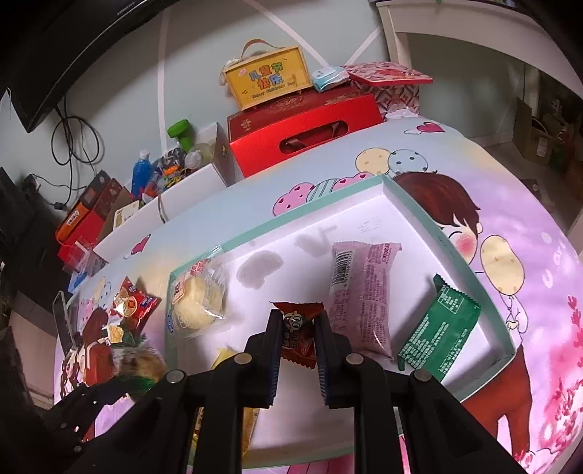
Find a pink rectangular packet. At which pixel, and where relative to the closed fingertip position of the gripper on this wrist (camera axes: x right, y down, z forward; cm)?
[364,292], offset (4.9, -1.2, 2.5)

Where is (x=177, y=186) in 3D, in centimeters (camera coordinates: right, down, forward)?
(-22.9, -13.8, 38.1)

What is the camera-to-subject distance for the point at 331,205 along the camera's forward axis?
249 millimetres

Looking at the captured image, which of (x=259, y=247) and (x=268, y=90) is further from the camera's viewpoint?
(x=268, y=90)

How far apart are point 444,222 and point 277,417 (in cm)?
24.7

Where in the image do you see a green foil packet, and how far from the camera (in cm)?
[437,328], 13.1 cm

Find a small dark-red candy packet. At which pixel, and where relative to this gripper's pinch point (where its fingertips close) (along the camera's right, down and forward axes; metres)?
(297, 334), offset (0.000, 0.003, -0.018)

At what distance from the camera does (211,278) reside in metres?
0.222

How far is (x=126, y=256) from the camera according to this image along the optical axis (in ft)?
1.228

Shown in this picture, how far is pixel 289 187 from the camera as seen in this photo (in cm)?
31.6

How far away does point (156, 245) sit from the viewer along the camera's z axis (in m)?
0.352

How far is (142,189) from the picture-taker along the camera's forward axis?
21.44 inches

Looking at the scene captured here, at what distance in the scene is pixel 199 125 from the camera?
21.78 inches

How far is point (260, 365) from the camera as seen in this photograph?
0.245 ft

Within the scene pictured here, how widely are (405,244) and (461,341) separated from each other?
0.113m

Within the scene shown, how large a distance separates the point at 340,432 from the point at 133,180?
30.26 inches

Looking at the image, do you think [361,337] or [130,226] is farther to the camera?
[130,226]

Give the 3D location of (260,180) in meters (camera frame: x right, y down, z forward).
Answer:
(-0.058, -0.128, 0.356)

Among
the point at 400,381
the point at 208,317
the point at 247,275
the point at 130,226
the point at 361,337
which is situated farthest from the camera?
the point at 130,226
